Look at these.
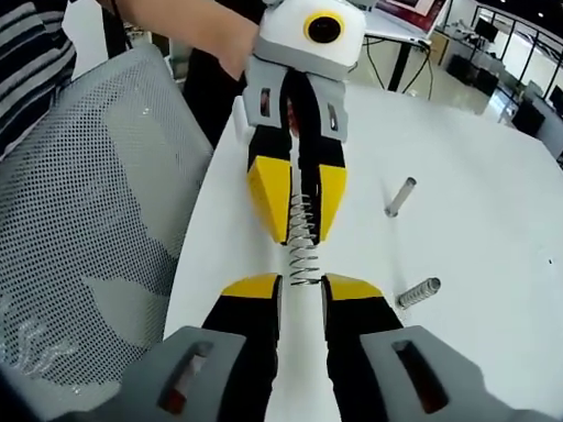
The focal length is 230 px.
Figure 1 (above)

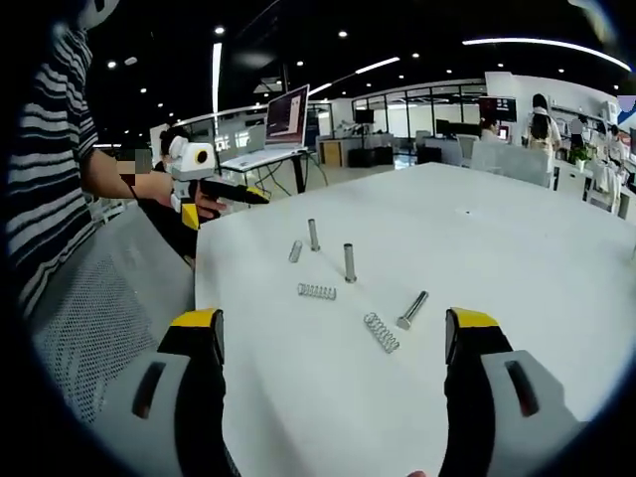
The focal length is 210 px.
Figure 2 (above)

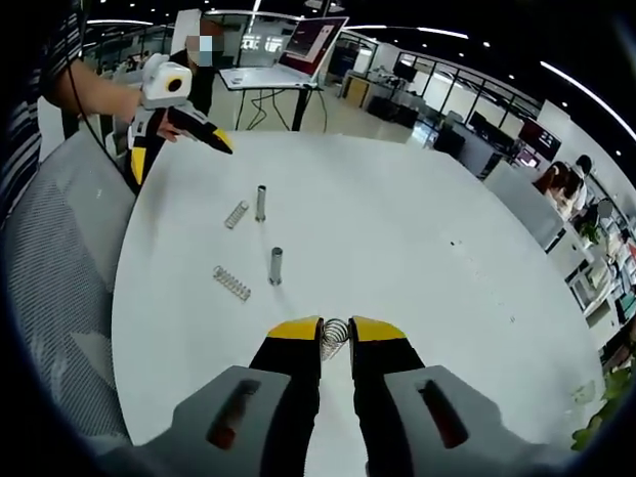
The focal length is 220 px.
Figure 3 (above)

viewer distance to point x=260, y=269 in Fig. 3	28 cm
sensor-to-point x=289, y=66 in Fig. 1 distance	15 cm
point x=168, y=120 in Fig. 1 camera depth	24 cm
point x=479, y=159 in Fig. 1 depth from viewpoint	39 cm
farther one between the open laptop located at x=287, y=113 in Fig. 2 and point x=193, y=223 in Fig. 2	the open laptop located at x=287, y=113 in Fig. 2
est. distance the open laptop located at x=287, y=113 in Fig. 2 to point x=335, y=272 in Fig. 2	73 cm
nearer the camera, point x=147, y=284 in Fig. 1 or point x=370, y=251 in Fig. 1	point x=147, y=284 in Fig. 1
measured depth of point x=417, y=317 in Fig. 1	19 cm
